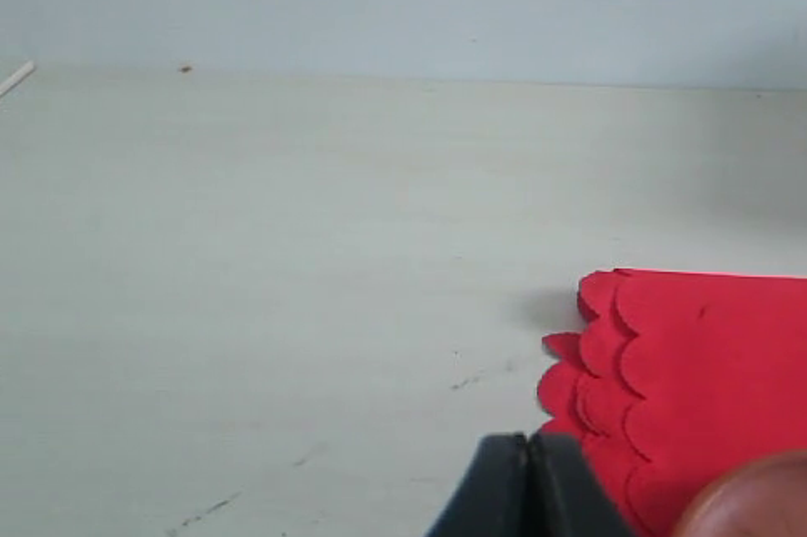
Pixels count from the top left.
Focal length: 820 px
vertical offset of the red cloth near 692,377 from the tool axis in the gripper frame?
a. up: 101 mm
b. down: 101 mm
b.

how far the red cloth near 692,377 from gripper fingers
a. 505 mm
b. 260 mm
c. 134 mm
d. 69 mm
b.

